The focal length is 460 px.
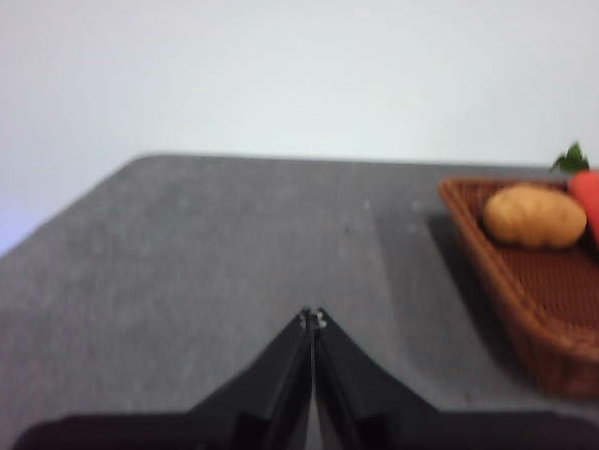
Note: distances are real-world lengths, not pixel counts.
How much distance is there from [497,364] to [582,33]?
571 mm

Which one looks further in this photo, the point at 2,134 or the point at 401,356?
the point at 2,134

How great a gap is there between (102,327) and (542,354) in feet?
0.986

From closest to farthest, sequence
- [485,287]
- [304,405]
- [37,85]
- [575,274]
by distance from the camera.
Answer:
[304,405], [485,287], [575,274], [37,85]

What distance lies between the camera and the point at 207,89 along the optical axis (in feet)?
2.349

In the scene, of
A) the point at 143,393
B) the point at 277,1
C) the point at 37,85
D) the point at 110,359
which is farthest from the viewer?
the point at 37,85

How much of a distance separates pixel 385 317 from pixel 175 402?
0.558 ft

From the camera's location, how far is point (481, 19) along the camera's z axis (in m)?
0.657

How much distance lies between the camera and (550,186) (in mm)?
480

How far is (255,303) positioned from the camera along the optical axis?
37.9 centimetres

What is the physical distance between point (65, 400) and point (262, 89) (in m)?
0.539

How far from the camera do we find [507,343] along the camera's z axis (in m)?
0.340

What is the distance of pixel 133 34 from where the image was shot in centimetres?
69.0

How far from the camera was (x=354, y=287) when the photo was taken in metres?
0.404

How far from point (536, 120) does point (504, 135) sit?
0.050 metres

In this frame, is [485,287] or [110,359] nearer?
[110,359]

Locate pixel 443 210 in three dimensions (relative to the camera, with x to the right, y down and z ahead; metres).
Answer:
(0.178, -0.018, 0.566)

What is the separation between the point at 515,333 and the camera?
30.4 cm

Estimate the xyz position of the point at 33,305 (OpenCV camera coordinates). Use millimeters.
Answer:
(-208, 63, 368)

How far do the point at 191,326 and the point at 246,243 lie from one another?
0.447ft

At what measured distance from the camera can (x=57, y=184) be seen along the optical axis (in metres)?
0.787

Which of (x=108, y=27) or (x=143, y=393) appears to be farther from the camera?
(x=108, y=27)

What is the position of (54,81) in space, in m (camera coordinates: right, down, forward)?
(-0.373, -0.218, 0.720)
